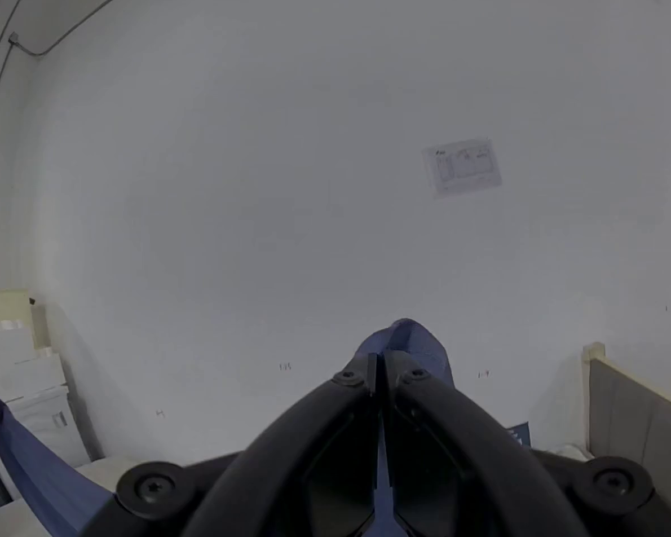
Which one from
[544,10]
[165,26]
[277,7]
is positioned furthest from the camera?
[165,26]

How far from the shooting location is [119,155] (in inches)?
46.62

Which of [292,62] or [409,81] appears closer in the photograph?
[409,81]

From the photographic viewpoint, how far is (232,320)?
106.1cm

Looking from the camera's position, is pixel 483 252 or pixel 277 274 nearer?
pixel 483 252

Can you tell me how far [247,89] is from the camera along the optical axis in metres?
1.03

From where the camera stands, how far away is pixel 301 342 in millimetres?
1007

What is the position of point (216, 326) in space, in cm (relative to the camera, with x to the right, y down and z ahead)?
(-41.6, 20.8, 107.6)

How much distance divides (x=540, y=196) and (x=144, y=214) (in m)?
1.43

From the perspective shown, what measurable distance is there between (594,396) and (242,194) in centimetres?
126.9

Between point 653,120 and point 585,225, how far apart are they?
0.56 meters

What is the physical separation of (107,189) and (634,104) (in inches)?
86.41

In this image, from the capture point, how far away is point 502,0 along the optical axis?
79.4cm

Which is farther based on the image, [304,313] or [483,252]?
[304,313]

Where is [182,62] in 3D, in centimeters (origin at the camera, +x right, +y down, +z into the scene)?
(-70.6, -84.4, 110.6)

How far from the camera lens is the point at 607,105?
0.73 meters

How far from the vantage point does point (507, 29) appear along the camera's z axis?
801 millimetres

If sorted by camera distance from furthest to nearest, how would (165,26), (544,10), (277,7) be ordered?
(165,26) → (277,7) → (544,10)

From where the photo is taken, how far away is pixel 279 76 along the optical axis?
1000mm

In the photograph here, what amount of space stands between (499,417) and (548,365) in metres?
0.23

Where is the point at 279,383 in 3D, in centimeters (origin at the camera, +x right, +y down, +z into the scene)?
(-19.2, 38.4, 103.0)

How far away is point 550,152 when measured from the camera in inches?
31.60

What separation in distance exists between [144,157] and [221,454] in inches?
47.56
